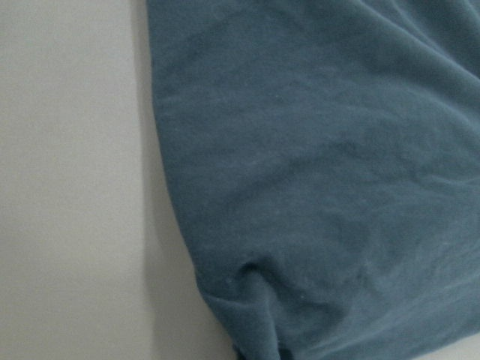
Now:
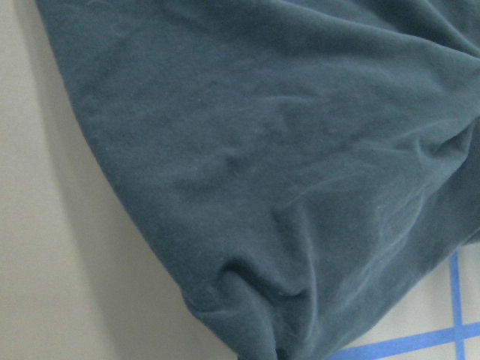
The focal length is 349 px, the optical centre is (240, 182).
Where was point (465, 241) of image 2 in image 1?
out of view
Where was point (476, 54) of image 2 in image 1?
out of view
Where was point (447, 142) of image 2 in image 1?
out of view
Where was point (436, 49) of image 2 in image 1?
out of view
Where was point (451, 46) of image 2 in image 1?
out of view
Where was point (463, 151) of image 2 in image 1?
out of view
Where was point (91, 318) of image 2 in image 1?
out of view
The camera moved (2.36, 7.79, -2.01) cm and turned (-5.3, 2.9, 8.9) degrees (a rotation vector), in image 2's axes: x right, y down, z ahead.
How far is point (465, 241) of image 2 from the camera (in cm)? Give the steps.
Same point in image 1: out of view, so can't triangulate
Depth by eye ~ 23.9 cm
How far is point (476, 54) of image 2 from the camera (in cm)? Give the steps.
Same point in image 1: out of view, so can't triangulate
Depth by eye ~ 26.9 cm
